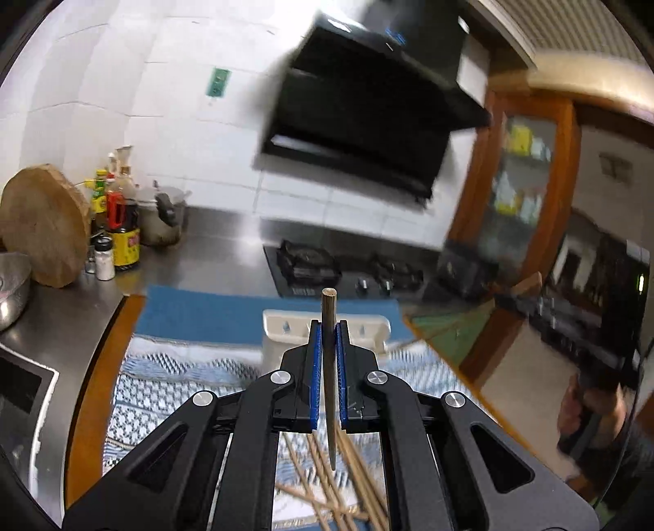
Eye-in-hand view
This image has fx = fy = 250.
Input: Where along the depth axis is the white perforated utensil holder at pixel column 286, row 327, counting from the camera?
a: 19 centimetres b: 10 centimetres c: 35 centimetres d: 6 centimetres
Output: c: 35 centimetres
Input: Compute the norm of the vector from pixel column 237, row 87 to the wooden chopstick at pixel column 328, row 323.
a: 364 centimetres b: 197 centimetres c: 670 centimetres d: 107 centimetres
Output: d: 107 centimetres
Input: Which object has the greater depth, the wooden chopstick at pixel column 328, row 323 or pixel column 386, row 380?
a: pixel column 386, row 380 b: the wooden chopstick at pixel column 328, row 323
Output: b: the wooden chopstick at pixel column 328, row 323
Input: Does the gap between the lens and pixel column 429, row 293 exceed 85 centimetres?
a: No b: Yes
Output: b: Yes
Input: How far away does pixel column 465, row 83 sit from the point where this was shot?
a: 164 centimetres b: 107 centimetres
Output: b: 107 centimetres
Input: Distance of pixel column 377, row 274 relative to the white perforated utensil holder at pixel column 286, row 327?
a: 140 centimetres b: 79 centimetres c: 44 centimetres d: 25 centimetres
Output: b: 79 centimetres
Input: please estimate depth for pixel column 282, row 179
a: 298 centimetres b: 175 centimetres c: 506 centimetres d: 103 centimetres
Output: d: 103 centimetres
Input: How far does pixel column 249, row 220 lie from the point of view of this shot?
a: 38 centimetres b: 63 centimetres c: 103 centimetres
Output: c: 103 centimetres
